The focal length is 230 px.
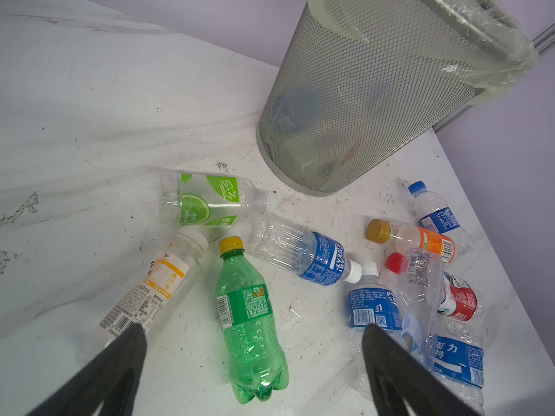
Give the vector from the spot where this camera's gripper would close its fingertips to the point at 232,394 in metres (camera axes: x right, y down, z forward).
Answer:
(-0.042, 0.145, 0.167)

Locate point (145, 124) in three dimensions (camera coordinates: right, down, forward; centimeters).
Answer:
(-20.9, -12.4, 35.2)

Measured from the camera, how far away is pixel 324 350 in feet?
1.08

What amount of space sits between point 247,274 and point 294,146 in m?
0.20

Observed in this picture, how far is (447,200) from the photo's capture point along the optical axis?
64.7 cm

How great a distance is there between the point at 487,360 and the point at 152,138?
2.227 feet

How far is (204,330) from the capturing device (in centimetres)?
27.4

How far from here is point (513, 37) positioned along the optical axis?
204 mm

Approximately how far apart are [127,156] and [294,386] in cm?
36.2

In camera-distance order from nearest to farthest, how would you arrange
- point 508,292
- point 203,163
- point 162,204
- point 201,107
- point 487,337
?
point 162,204 < point 203,163 < point 201,107 < point 487,337 < point 508,292

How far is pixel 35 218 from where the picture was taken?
0.24 m

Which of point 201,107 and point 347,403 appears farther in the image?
point 201,107

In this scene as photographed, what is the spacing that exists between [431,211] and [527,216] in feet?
1.10

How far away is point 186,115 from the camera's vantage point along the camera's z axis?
0.39m

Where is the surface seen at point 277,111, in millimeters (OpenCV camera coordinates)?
(-1, -143, 370)

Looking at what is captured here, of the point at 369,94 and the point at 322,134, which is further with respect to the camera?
the point at 322,134

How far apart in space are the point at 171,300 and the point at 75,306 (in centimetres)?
10.9

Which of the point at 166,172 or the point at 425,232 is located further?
the point at 425,232

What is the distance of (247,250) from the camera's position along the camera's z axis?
34.0 cm

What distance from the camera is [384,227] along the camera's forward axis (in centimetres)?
42.4

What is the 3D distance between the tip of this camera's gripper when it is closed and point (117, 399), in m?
0.05

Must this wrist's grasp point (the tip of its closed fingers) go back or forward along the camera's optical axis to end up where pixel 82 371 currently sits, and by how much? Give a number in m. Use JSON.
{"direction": "back", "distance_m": 0.030}

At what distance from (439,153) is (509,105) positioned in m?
0.19

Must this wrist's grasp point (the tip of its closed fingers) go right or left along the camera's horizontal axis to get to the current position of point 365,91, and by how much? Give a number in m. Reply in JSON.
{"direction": "right", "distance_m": 0.105}

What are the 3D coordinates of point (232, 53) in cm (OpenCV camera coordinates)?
(-10.4, -32.9, 52.2)

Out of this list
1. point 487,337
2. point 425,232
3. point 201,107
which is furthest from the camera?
point 487,337

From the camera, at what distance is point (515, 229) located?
2.181 ft
